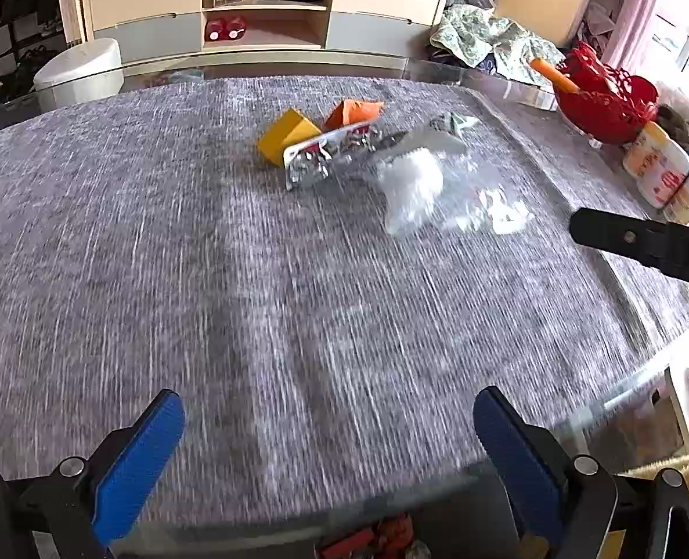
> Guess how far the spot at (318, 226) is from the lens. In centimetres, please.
~22.2 centimetres
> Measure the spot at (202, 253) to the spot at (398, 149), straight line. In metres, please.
~0.149 metres
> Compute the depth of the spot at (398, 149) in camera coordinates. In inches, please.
~9.4 inches
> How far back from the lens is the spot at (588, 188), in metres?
~0.340 metres
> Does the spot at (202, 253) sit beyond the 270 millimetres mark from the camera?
No
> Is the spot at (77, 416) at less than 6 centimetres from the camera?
No
